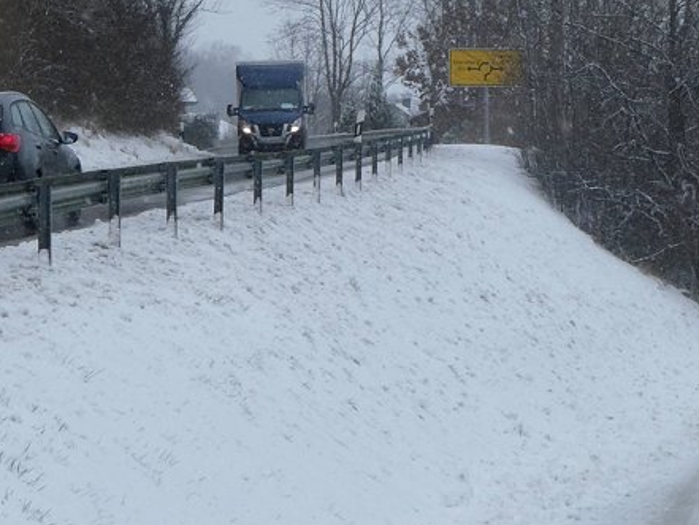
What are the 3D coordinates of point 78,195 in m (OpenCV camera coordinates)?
(-3.06, -0.75, 16.86)

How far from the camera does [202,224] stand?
20.0m

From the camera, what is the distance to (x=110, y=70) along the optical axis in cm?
4806

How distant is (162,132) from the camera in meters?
52.5

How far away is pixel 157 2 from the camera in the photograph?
5804cm

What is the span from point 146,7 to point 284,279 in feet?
116

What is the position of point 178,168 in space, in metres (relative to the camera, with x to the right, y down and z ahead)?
(-2.28, -1.24, 19.87)

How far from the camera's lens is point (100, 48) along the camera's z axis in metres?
47.6

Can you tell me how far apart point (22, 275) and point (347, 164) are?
58.1ft

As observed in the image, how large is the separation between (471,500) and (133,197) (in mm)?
6016

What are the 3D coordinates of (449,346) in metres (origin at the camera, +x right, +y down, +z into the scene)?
(1.53, 1.29, 22.82)

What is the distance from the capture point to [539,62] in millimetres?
51152

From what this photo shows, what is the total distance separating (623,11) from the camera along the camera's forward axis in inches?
1881

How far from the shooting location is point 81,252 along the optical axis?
16201 mm

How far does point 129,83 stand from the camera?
1943 inches
